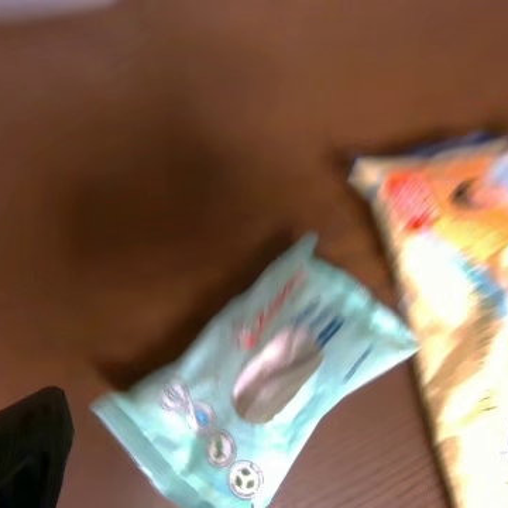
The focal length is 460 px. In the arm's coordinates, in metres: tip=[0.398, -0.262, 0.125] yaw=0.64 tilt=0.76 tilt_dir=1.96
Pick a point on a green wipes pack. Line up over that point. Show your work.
Green wipes pack: at (212, 422)
Spot straight below the gripper: (236, 400)
Gap right in the image ≈ -0.009 m
Gap up in the image ≈ -0.008 m
Image right, in the arm's axes = (cos(yaw), sin(yaw)) = (cos(0.64), sin(0.64)) = (0.802, 0.597)
Image up, in the arm's axes = (-sin(yaw), cos(yaw)) = (-0.597, 0.802)
Move = gap right × image right + gap up × image up = -0.009 × (0.802, 0.597) + (-0.008) × (-0.597, 0.802) = (-0.002, -0.012) m
New position = tip + move = (0.398, -0.262) + (-0.002, -0.012) = (0.396, -0.274) m
Length of the move = √((-0.002)² + (-0.012)²) = 0.012 m
Lined up before moving (within 0.02 m)? 0.012 < 0.02, so yes
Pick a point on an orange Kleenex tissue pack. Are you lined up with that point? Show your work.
Orange Kleenex tissue pack: at (498, 227)
Spot straight below the gripper: (236, 400)
Gap right in the image ≈ 0.106 m
Gap up in the image ≈ 0.072 m
Image right, in the arm's axes = (cos(yaw), sin(yaw)) = (cos(0.64), sin(0.64)) = (0.802, 0.597)
Image up, in the arm's axes = (-sin(yaw), cos(yaw)) = (-0.597, 0.802)
Move = gap right × image right + gap up × image up = 0.106 × (0.802, 0.597) + 0.072 × (-0.597, 0.802) = (0.042, 0.121) m
New position = tip + move = (0.398, -0.262) + (0.042, 0.121) = (0.440, -0.141) m
Length of the move = √(0.042² + 0.121²) = 0.128 m
Lined up (within 0.02 m)? 0.128 ≥ 0.02, so no
